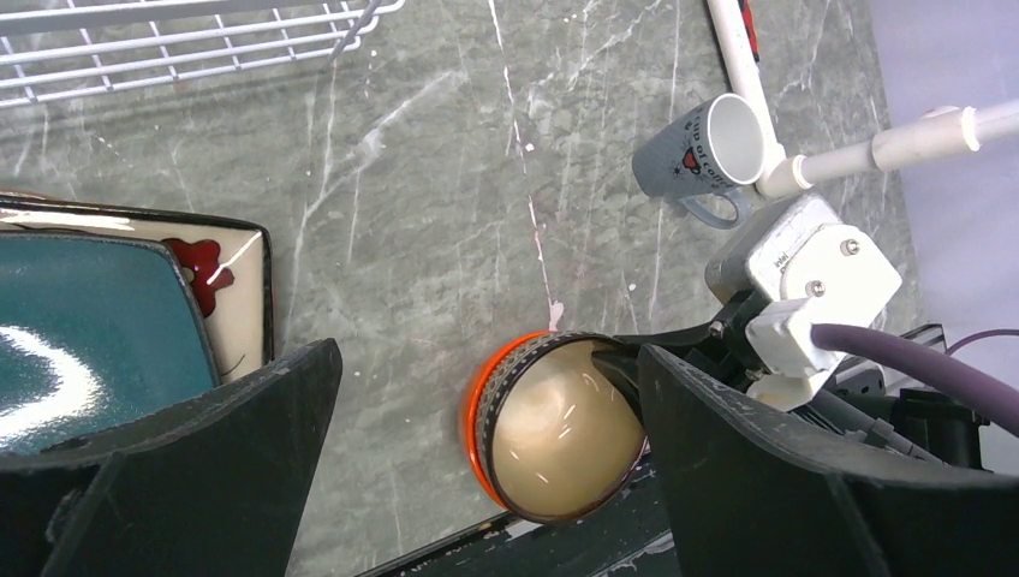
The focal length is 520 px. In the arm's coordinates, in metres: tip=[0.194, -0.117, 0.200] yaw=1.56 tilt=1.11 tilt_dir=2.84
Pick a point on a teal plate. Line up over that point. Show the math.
Teal plate: pixel (103, 339)
Where the gripper would land: (338, 358)
Offset right in the picture ≈ -0.108 m
Offset up in the picture ≈ 0.005 m
Picture right, in the arm's axes = (cos(yaw), sin(yaw)) = (cos(1.56), sin(1.56)) = (0.011, 1.000)
Picture up, in the arm's axes = (-sin(yaw), cos(yaw)) = (-1.000, 0.011)
Move = offset right × picture right + offset up × picture up = -0.108 × (0.011, 1.000) + 0.005 × (-1.000, 0.011) = (-0.006, -0.108) m
Goal = tip + move = (0.194, -0.117) + (-0.006, -0.108) = (0.188, -0.225) m
Distance to move = √((-0.006)² + (-0.108)²) = 0.108 m
Already lined up (within 0.02 m)? 0.108 ≥ 0.02, so no
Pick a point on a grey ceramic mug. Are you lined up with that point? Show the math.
Grey ceramic mug: pixel (702, 156)
Where the gripper would land: (338, 358)
Offset right in the picture ≈ 0.228 m
Offset up in the picture ≈ 0.147 m
Picture right, in the arm's axes = (cos(yaw), sin(yaw)) = (cos(1.56), sin(1.56)) = (0.011, 1.000)
Picture up, in the arm's axes = (-sin(yaw), cos(yaw)) = (-1.000, 0.011)
Move = offset right × picture right + offset up × picture up = 0.228 × (0.011, 1.000) + 0.147 × (-1.000, 0.011) = (-0.144, 0.230) m
Goal = tip + move = (0.194, -0.117) + (-0.144, 0.230) = (0.050, 0.113) m
Distance to move = √((-0.144)² + 0.230²) = 0.271 m
Lined up (within 0.02 m)? 0.271 ≥ 0.02, so no
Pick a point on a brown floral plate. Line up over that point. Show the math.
Brown floral plate: pixel (221, 249)
Where the gripper would land: (338, 358)
Offset right in the picture ≈ -0.068 m
Offset up in the picture ≈ 0.051 m
Picture right, in the arm's axes = (cos(yaw), sin(yaw)) = (cos(1.56), sin(1.56)) = (0.011, 1.000)
Picture up, in the arm's axes = (-sin(yaw), cos(yaw)) = (-1.000, 0.011)
Move = offset right × picture right + offset up × picture up = -0.068 × (0.011, 1.000) + 0.051 × (-1.000, 0.011) = (-0.052, -0.067) m
Goal = tip + move = (0.194, -0.117) + (-0.052, -0.067) = (0.142, -0.184) m
Distance to move = √((-0.052)² + (-0.067)²) = 0.085 m
Already lined up (within 0.02 m)? 0.085 ≥ 0.02, so no
